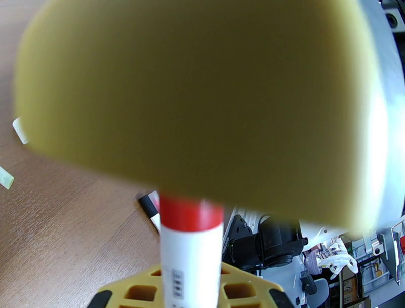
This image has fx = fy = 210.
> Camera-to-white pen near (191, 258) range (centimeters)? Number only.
4.6
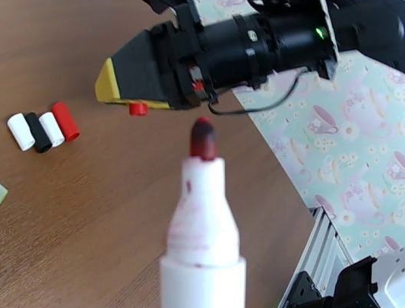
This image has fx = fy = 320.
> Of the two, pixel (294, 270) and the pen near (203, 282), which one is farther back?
pixel (294, 270)
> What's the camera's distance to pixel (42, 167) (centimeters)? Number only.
26.3
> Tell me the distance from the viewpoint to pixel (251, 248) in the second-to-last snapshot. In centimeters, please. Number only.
34.9
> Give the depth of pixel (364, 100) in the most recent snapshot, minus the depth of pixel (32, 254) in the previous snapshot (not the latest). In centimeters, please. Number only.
40.8
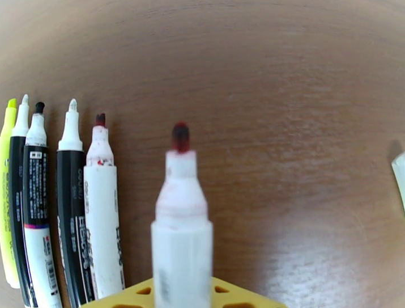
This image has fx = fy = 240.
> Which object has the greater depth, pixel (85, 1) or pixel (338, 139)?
pixel (85, 1)
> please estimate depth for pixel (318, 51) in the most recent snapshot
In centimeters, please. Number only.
10.4
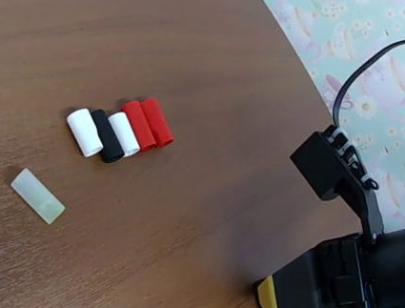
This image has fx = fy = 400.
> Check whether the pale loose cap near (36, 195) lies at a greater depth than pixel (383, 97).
no
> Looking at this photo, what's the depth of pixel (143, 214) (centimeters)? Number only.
28.9
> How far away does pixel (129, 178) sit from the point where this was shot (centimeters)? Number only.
29.5
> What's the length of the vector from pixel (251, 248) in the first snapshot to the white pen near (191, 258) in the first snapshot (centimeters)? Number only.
34.8
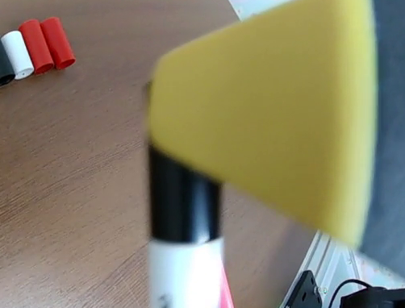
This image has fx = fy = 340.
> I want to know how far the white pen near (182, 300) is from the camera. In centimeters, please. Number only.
6.1
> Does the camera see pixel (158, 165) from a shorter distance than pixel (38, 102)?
yes
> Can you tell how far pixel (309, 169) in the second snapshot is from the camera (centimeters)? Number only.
64.3
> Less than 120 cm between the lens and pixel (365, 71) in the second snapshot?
yes
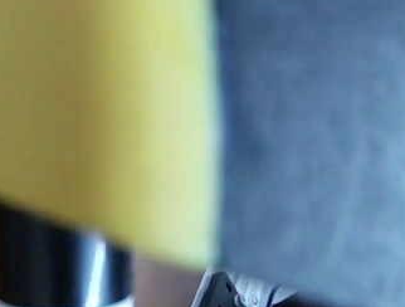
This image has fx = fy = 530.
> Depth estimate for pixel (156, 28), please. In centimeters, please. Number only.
2.2
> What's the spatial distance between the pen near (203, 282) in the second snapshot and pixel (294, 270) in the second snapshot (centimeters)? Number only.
46.6
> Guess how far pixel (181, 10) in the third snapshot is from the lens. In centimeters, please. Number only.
11.4
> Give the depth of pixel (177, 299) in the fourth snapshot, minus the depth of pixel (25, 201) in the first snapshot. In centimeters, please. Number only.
10.8
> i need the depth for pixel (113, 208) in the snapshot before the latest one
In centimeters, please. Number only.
23.0
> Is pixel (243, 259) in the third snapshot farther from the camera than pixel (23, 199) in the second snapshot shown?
no
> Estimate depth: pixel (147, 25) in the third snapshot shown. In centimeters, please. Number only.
11.5
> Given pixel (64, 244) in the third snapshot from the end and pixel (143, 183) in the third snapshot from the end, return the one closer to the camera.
pixel (64, 244) in the third snapshot from the end
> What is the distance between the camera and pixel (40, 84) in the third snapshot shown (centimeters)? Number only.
11.9
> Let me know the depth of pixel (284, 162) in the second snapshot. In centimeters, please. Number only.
66.5
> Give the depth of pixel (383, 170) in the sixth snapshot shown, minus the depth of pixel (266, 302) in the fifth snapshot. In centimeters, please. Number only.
-31.1
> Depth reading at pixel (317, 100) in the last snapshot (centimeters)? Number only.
2.4
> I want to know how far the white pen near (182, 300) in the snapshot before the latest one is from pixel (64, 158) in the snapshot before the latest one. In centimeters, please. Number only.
17.5
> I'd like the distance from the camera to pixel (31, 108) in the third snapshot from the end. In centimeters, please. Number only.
26.4
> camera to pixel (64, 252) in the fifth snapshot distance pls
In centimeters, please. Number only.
19.1
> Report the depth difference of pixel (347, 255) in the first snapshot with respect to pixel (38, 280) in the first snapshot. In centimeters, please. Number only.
45.4
